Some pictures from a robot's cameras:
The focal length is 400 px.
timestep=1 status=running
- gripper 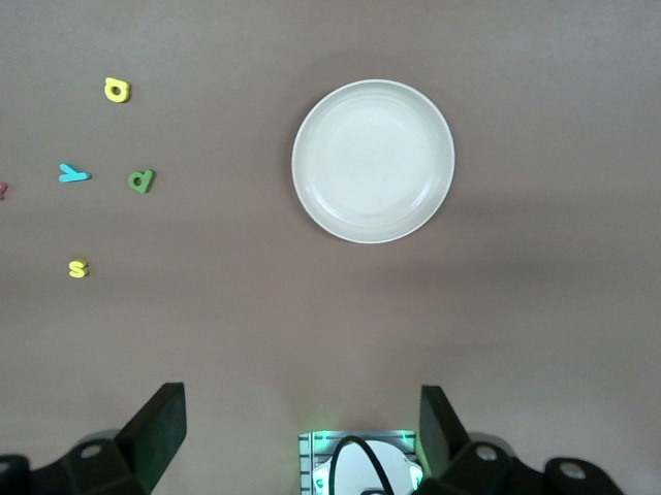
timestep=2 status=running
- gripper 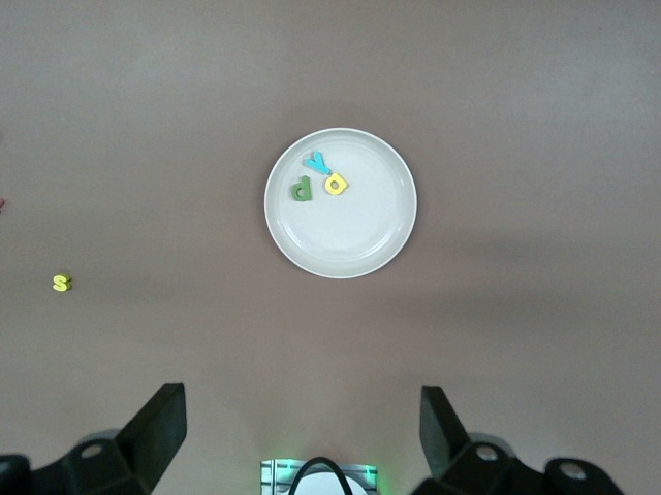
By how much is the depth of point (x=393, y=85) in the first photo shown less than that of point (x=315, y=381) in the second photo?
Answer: 6.4 inches.
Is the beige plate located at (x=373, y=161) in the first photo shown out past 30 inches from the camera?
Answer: Nope.
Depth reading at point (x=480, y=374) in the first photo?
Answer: ~24.5 inches.
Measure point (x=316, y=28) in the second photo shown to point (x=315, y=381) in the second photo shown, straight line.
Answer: ~19.5 inches.
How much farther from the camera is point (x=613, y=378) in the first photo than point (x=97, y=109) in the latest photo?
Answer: 4.3 inches.
